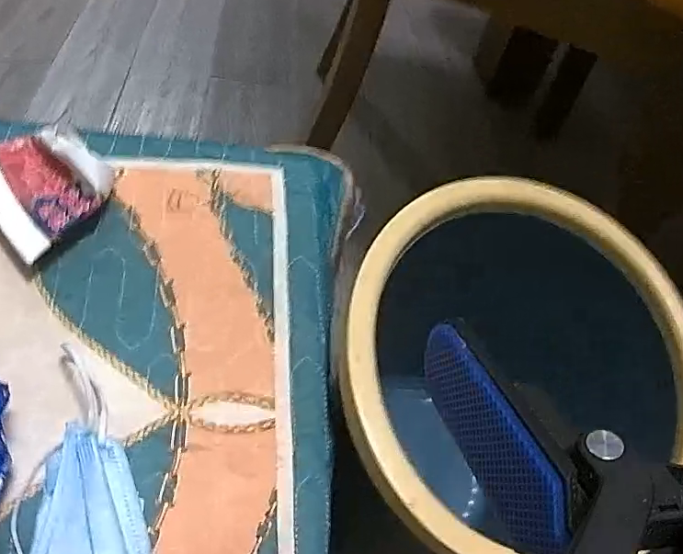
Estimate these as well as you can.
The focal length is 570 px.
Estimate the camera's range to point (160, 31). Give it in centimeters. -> around 79.9cm
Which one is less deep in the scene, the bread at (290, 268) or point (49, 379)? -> This photo doesn't show any bread.
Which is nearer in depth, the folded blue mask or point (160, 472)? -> the folded blue mask
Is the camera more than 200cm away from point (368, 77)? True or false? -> false
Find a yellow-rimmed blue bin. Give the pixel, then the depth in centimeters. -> (526, 197), 37.8cm
